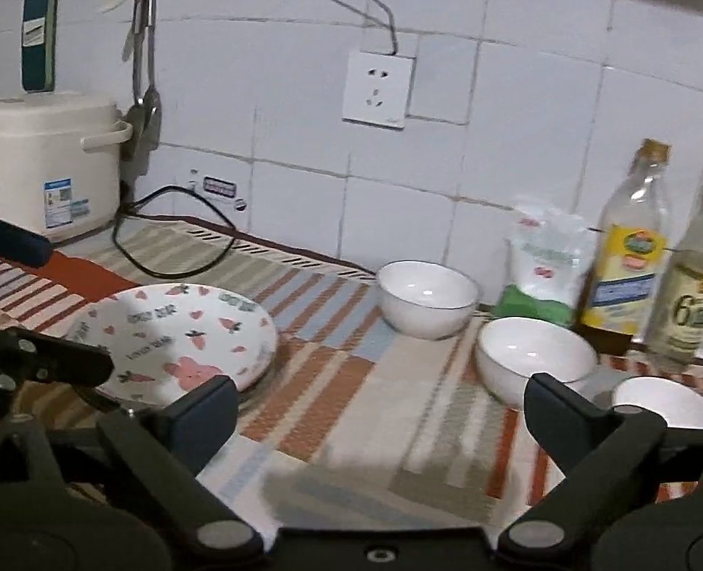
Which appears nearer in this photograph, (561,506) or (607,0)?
(561,506)

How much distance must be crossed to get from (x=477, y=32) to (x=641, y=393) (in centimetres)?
44.8

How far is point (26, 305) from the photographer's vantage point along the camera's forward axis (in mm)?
553

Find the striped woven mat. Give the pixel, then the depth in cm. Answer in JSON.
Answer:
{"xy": [359, 411], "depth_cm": 46.9}

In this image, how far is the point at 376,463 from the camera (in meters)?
0.410

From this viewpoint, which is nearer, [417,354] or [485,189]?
[417,354]

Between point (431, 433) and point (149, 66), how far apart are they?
0.707 m

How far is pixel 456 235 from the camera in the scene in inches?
26.91

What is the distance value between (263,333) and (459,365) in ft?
0.685

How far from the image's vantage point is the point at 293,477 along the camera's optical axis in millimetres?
387

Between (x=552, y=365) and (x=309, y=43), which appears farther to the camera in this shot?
(x=309, y=43)

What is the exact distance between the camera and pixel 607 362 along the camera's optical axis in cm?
57.7

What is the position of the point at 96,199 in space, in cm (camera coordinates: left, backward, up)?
(39.3, -73.5, 12.7)

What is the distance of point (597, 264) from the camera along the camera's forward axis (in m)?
0.575

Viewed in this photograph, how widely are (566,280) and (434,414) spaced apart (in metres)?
0.258

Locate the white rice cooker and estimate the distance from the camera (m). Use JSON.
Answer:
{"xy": [41, 170], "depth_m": 0.622}

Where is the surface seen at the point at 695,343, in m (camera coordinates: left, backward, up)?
(-0.415, -0.538, -0.075)

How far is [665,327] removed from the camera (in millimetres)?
553

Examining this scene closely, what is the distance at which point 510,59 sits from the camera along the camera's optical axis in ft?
1.868
